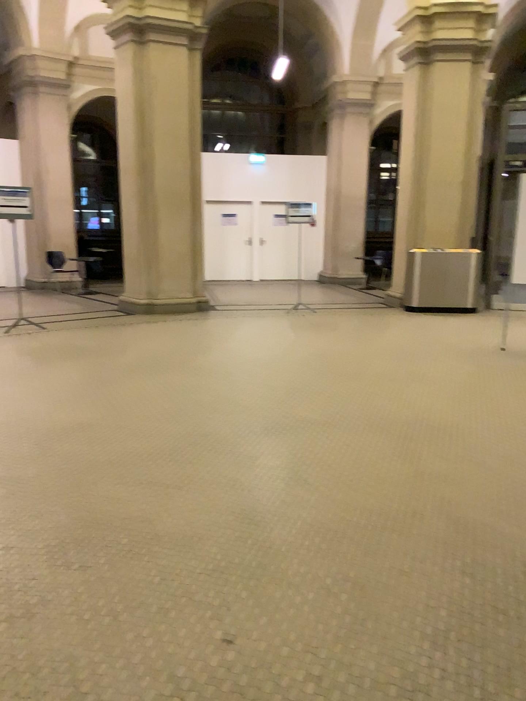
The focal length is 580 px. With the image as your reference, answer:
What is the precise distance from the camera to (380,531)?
2.64m

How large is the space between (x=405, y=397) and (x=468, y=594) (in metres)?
2.60

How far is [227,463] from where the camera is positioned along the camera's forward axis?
3387 millimetres

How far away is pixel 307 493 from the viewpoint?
119 inches

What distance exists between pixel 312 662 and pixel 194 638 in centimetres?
40

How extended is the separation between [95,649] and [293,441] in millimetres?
2036

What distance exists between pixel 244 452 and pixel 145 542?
1132 millimetres

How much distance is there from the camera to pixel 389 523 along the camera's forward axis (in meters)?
2.72

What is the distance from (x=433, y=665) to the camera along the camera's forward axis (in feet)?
6.00

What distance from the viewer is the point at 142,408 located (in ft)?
14.2

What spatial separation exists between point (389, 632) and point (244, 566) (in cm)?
63

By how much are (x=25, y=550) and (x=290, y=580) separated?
3.69 feet

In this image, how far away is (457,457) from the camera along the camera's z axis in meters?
3.51

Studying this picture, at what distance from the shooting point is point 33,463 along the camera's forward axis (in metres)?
3.34

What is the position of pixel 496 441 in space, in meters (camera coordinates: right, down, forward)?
(1.52, 0.64, 3.78)

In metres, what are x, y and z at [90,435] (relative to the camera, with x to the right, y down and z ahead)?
(-1.12, 0.60, 3.78)

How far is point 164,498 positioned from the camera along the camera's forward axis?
2924mm

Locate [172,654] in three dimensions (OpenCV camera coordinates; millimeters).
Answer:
(-287, 1002, 1865)
